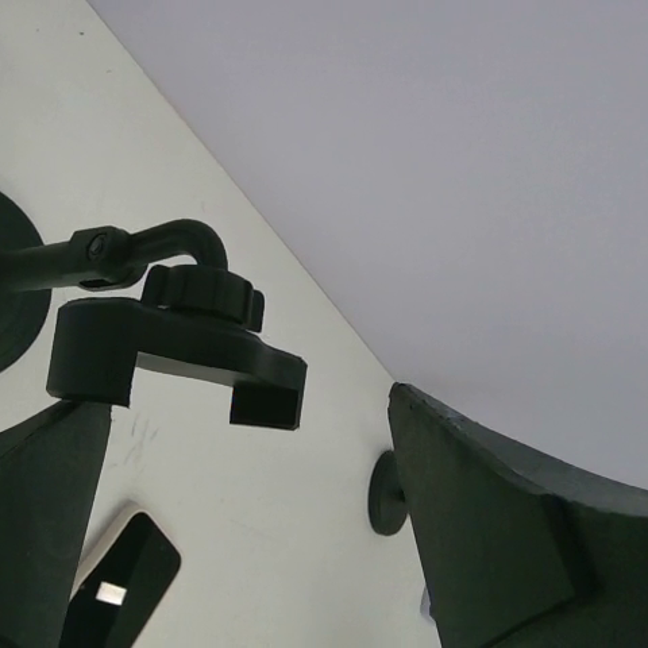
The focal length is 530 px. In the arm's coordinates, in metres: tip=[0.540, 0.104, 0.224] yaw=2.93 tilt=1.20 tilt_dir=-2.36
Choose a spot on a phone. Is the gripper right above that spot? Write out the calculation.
Phone: at (126, 574)
Where the gripper would land: (232, 392)
Gap right in the picture ≈ 0.127 m (measured in the arm's xy plane; from this camera angle, the point appears left of the landing spot)
Gap up in the picture ≈ -0.149 m
Picture right, in the arm's axes = (cos(yaw), sin(yaw)) = (cos(2.93), sin(2.93)) = (-0.978, 0.210)
Picture up, in the arm's axes = (-sin(yaw), cos(yaw)) = (-0.210, -0.978)
Move = gap right * picture right + gap up * picture up = 0.127 * (-0.978, 0.210) + (-0.149) * (-0.210, -0.978) = (-0.093, 0.172) m
Target = tip + move = (0.540, 0.104) + (-0.093, 0.172) = (0.447, 0.276) m
Length of the move = sqrt((-0.093)^2 + 0.172^2) = 0.196 m
Lined up (within 0.02 m)? 0.196 >= 0.02, so no
